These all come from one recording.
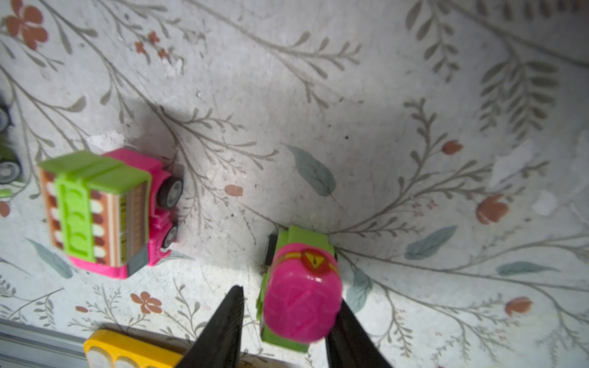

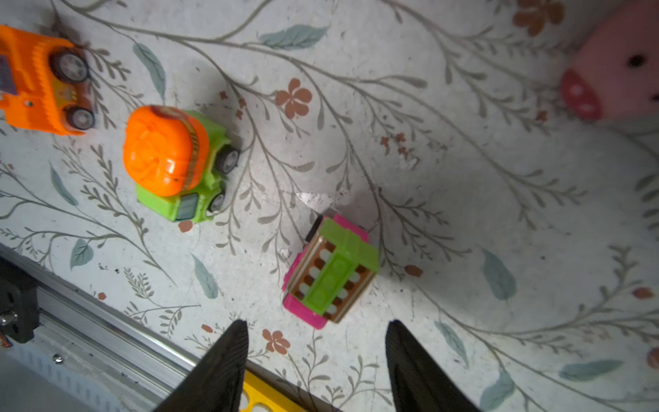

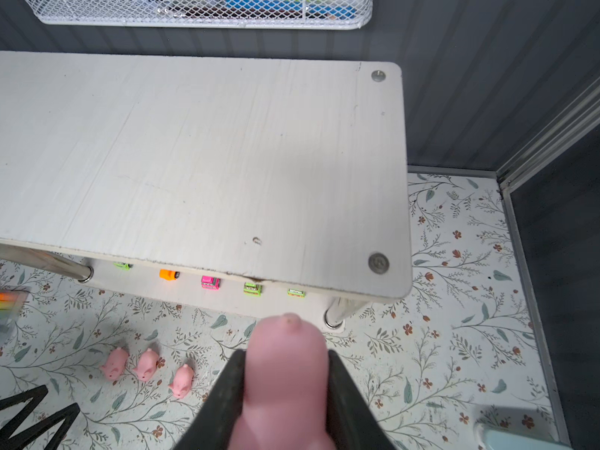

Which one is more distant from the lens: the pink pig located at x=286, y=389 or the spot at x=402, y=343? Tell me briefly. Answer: The spot at x=402, y=343, it's more distant.
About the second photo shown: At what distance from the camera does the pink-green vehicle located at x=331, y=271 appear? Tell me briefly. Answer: Approximately 8.3 centimetres.
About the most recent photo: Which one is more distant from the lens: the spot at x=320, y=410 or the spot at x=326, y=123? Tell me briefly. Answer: I'd go with the spot at x=326, y=123.
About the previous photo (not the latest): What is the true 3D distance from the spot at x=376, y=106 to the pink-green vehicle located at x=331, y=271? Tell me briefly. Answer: approx 6.4 centimetres
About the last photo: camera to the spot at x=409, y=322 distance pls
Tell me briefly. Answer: Around 47.1 centimetres.
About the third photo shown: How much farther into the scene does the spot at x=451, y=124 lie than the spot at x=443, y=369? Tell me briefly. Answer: Approximately 6.9 centimetres.
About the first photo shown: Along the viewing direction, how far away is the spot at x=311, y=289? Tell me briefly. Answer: It's 6.7 centimetres away.
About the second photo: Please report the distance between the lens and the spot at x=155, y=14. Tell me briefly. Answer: Depth: 10.3 centimetres.
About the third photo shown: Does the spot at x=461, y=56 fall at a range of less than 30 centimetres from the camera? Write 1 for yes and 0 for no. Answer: 0
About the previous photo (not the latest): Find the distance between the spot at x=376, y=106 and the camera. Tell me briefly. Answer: About 9.4 centimetres.
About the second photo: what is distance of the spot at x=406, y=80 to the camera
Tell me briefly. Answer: 8.9 centimetres or so.
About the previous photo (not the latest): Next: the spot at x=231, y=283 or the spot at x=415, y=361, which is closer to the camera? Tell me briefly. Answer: The closer one is the spot at x=415, y=361.
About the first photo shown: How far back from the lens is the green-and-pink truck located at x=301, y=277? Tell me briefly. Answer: That's 6.7 centimetres.
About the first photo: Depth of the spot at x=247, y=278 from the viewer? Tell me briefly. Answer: About 11.0 centimetres from the camera.
